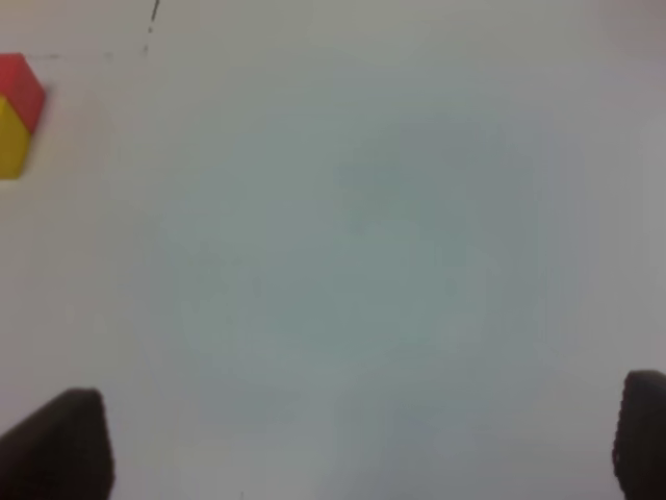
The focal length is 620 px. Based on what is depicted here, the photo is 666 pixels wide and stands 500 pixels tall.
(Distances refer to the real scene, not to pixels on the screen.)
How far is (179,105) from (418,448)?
30.3cm

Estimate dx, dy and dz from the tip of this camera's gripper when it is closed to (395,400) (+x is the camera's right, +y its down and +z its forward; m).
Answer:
(0.032, 0.051, 0.231)

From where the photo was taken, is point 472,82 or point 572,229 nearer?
point 572,229

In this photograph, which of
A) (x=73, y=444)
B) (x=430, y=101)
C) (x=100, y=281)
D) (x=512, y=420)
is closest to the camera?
(x=73, y=444)

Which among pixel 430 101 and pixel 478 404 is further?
pixel 430 101

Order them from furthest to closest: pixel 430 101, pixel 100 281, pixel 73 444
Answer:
1. pixel 430 101
2. pixel 100 281
3. pixel 73 444

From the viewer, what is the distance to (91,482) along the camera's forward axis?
0.366 feet

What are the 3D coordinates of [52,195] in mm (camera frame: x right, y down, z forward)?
(-192, -40, 436)

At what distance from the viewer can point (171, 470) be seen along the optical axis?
1.099 feet

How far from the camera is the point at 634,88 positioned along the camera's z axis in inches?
18.35

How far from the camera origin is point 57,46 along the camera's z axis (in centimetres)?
51.4

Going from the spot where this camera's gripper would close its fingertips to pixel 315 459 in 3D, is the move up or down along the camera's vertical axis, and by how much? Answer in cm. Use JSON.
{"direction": "down", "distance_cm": 7.9}

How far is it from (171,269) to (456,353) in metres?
0.185

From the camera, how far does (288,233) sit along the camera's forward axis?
41.2 cm

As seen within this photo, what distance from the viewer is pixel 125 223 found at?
42.1 centimetres

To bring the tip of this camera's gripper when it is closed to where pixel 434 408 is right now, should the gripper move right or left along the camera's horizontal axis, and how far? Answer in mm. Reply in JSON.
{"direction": "right", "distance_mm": 53}

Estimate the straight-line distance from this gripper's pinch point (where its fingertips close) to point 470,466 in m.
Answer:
0.236

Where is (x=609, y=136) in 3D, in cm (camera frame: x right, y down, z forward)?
(19.5, -8.2, 44.3)

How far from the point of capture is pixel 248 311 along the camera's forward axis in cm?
38.3

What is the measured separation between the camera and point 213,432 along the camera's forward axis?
345 mm

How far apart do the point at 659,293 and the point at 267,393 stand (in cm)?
24.0

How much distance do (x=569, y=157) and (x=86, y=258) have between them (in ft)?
1.084

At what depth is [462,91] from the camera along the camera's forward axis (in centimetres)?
47.2

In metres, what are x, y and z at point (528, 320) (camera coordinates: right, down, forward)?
(0.117, 0.039, 0.373)

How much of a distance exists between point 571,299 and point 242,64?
0.301 meters

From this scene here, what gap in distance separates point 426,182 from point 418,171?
0.035 feet

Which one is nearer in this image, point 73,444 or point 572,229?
point 73,444
